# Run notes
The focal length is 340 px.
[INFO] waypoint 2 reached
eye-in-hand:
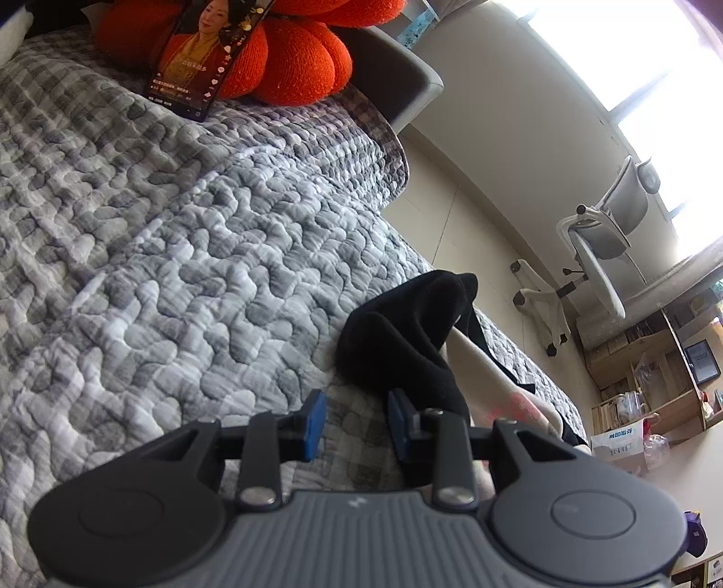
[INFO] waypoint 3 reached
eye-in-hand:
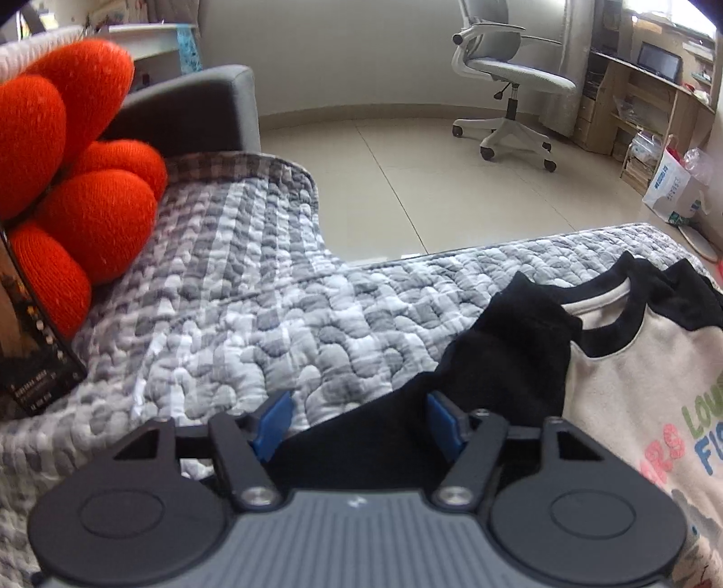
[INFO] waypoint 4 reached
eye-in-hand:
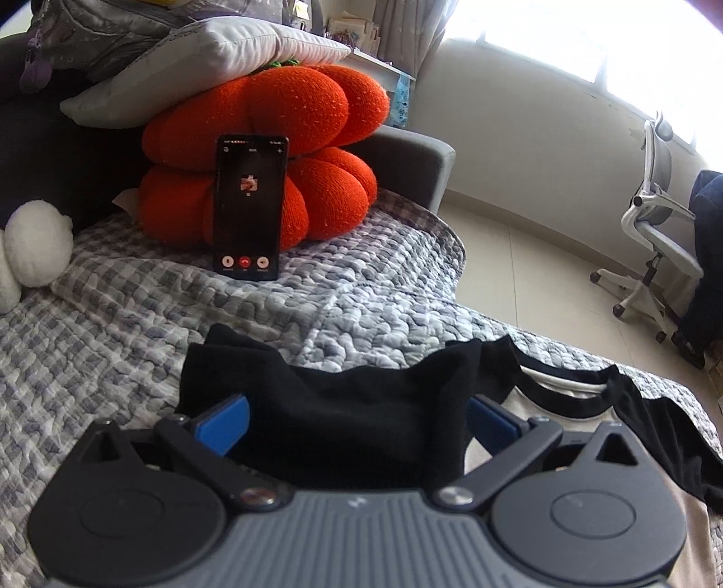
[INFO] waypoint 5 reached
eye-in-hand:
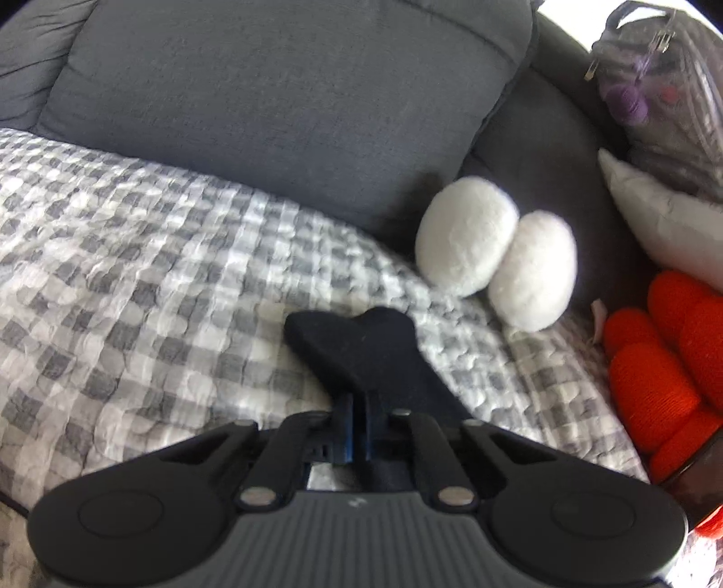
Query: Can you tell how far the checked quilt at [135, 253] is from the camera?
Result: 0.189 meters
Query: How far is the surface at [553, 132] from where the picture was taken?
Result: 0.330 meters
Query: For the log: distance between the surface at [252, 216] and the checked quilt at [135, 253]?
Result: 0.114 meters
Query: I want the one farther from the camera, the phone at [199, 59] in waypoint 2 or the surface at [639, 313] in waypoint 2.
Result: the surface at [639, 313] in waypoint 2
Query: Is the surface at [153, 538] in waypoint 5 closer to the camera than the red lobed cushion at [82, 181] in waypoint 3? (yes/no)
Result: yes
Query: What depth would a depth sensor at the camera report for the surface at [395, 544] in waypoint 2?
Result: 0.049 meters
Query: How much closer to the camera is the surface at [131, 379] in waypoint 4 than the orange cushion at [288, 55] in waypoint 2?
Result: 0.046 meters
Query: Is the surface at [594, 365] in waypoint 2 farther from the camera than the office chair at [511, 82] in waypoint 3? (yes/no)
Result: yes
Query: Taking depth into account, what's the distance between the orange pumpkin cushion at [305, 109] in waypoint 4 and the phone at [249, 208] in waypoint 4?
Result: 0.126 meters
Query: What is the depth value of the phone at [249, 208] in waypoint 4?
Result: 0.336 meters
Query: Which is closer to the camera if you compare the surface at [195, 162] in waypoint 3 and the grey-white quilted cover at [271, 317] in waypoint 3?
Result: the grey-white quilted cover at [271, 317] in waypoint 3
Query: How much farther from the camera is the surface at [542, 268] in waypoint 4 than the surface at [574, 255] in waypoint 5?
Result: 1.286 meters
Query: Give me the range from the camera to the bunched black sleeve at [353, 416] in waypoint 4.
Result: 0.195 meters
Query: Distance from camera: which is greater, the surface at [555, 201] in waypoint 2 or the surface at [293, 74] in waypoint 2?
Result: the surface at [555, 201] in waypoint 2
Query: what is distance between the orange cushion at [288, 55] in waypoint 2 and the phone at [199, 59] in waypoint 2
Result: 0.109 meters
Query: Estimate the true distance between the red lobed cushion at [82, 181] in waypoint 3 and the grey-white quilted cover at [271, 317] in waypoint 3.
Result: 0.238 meters
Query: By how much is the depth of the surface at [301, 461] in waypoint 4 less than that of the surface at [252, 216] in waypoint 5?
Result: 0.090 meters
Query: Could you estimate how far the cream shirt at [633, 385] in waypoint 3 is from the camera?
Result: 0.162 meters
